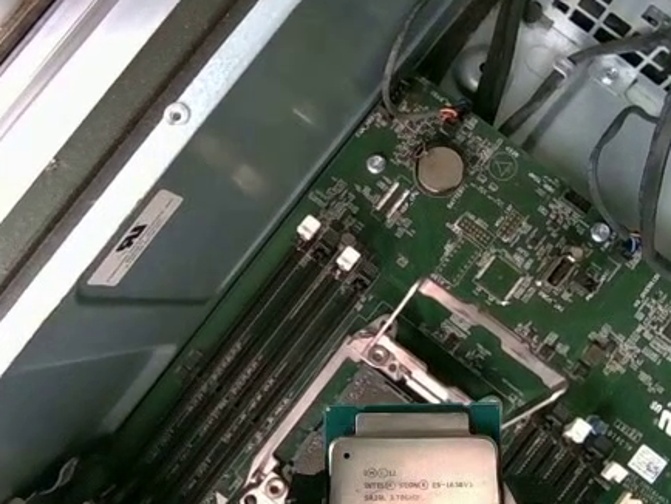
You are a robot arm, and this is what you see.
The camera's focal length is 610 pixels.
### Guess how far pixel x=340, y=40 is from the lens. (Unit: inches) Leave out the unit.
7.3

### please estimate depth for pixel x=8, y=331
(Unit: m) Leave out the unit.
0.121

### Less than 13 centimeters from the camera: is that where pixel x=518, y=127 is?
No.

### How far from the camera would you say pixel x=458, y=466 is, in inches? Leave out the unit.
5.7

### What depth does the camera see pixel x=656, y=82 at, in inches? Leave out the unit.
10.3

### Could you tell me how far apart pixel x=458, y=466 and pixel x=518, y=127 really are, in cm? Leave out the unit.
17.9

